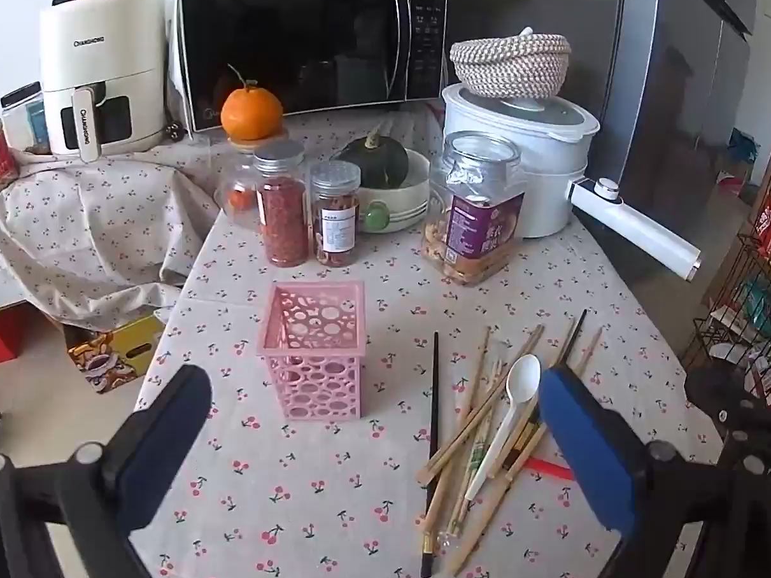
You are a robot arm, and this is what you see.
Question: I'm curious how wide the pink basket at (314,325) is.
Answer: 0.074 m

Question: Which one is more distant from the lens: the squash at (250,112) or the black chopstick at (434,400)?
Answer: The squash

